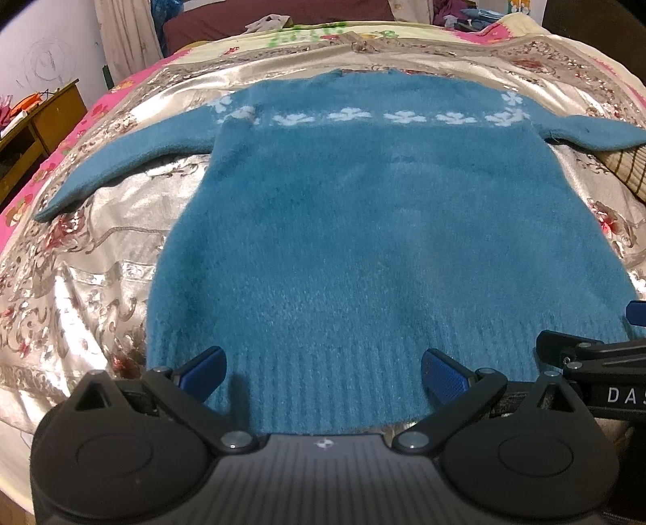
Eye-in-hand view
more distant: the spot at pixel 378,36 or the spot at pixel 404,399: The spot at pixel 378,36.
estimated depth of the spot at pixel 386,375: 15.9 cm.
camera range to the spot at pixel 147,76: 70.8 cm.
